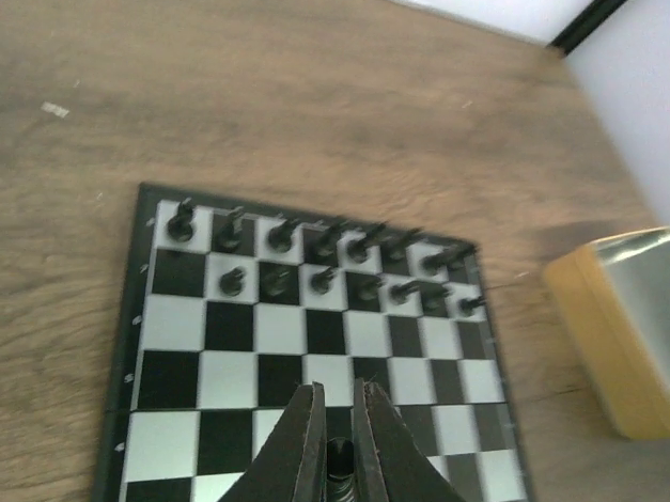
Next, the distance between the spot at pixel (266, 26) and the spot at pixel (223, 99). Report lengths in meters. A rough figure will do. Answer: Roughly 0.12 meters.
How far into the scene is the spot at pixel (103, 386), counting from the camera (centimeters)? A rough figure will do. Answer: 23 centimeters or so.
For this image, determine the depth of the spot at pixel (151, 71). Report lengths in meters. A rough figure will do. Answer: About 0.33 meters.
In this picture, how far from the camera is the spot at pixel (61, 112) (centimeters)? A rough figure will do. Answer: 29 centimeters, roughly.
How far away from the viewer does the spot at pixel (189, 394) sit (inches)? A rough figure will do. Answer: It's 9 inches away.
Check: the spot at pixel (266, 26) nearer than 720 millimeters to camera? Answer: Yes
